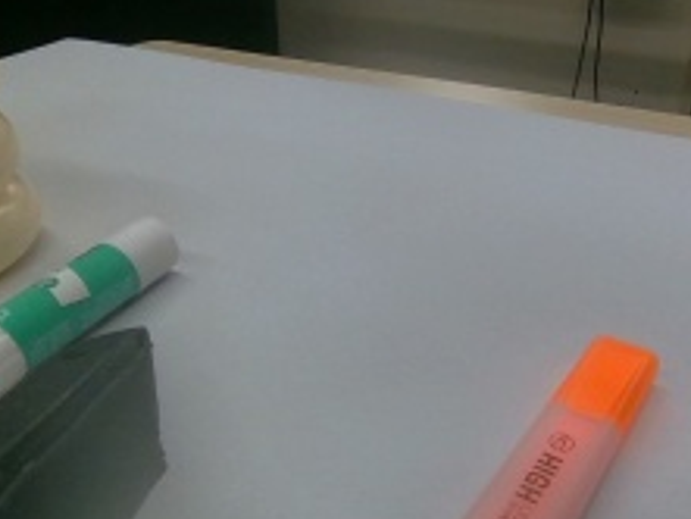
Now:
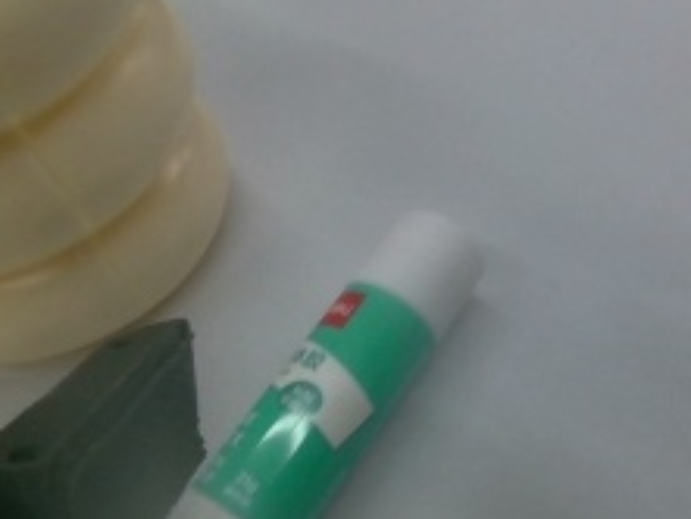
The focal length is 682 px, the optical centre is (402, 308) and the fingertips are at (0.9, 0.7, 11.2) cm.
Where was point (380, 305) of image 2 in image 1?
[107, 251]
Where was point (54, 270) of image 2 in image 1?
out of view
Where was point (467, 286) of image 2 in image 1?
[168, 261]
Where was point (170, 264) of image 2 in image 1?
out of view
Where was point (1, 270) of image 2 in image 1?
out of view
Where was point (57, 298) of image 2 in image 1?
out of view
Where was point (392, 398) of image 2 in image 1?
[103, 297]
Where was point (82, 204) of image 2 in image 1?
out of view
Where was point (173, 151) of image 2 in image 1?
[1, 191]
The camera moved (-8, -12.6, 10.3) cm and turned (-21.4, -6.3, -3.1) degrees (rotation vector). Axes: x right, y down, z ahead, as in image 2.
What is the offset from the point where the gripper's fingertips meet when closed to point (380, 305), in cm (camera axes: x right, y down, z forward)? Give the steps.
Match in image 1: (107, 251)
Lens distortion: small
Without the rotation = (107, 251) rotated by (21.4, 6.3, 3.1) degrees = (177, -34)
Parallax in y = -34 - 305 = -339 px
Pixels from centre = -34 - 308 = -342 px
Depth = (focal length * move down - pixels from centre * move ahead) / parallax = (682 * (-12.6) - (-342) * 10.3) / (-339) = (-8593.2 - (-3522.6)) / (-339) = -5070.6 / (-339) = 15.0 cm
Right of the camera = (x - centre x) * depth / focal length = (380 - 402) * 15.0 / 682 = -0.5 cm
Down from the camera = (y - centre y) * depth / focal length = (305 - 308) * 15.0 / 682 = -0.1 cm
Offset = (right, down, depth) - fingertips = (-0.5, -0.1, 15.0) - (0.9, 0.7, 11.2) = (-1.4, -0.8, 3.8) cm
Between the fingers? no
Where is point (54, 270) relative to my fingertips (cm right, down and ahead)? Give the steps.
Match in image 1: out of view, so can't triangulate
Depth by eye: about 15.1 cm
Right of the camera = (x - centre x) * depth / focal length = (54 - 402) * 15.1 / 682 = -7.7 cm
Down from the camera = (y - centre y) * depth / focal length = (270 - 308) * 15.1 / 682 = -0.8 cm
Offset = (right, down, depth) - fingertips = (-7.7, -0.8, 15.1) - (0.9, 0.7, 11.2) = (-8.6, -1.5, 3.9) cm
Between the fingers? no
